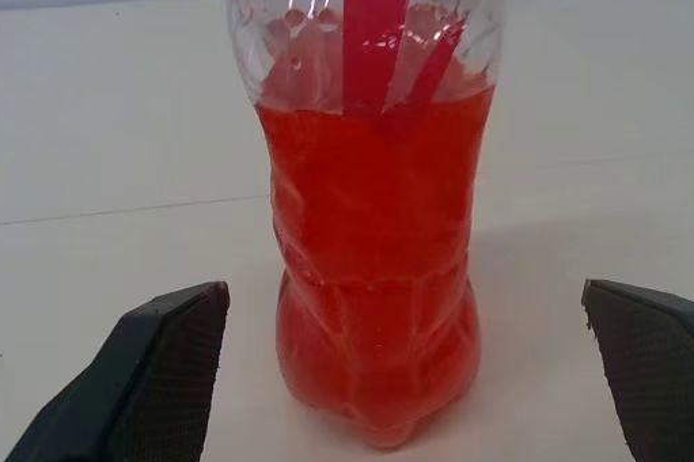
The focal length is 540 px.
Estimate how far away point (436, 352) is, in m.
0.137
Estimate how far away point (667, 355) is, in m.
0.076
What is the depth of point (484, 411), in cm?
15.3
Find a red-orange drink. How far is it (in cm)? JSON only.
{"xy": [372, 189], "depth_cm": 10.3}
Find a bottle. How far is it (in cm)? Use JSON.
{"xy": [349, 120], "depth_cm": 9.5}
